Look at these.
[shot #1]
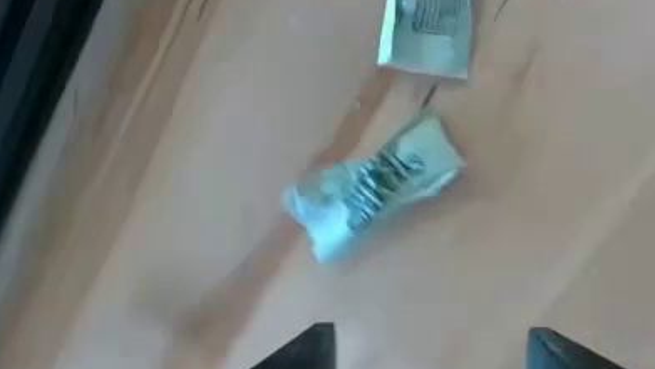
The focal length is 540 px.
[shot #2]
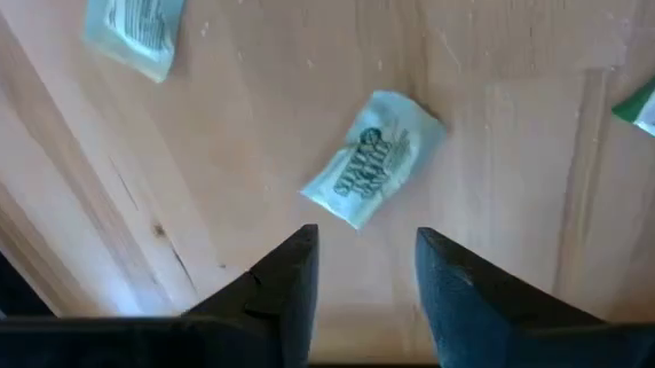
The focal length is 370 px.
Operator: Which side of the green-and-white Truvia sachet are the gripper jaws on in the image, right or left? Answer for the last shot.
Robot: right
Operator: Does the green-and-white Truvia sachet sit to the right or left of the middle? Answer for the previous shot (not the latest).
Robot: right
